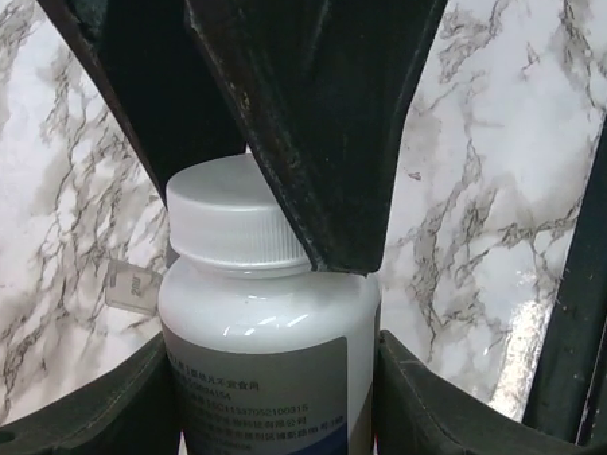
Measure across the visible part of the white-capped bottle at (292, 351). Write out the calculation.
Actual span: about 4.5 cm
Endpoints: (166, 346), (375, 355)
Span in the image = sqrt((375 - 166)^2 + (355 - 346)^2) = 209 px
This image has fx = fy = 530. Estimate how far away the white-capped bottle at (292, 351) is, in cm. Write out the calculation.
Depth = focal length * actual span / span in the image = 530 * 4.5 / 209 = 11.4 cm
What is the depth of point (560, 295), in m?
0.329
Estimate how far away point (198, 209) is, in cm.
9.5
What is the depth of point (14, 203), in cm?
38.0
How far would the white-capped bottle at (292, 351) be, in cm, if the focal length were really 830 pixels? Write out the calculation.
Depth = focal length * actual span / span in the image = 830 * 4.5 / 209 = 17.9 cm
